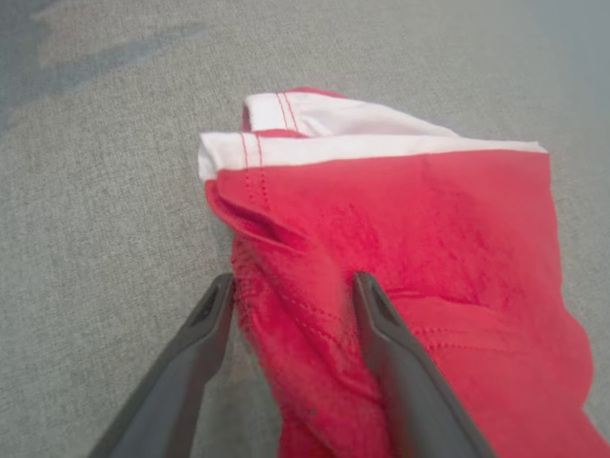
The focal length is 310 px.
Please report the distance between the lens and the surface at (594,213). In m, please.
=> Approximately 0.170 m.
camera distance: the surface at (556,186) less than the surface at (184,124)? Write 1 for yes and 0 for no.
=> 0
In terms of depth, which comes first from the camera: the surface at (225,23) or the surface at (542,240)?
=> Going with the surface at (542,240).
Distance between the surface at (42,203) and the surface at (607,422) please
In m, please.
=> Estimated: 0.247 m.
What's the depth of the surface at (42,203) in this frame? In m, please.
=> It's roughly 0.126 m from the lens.
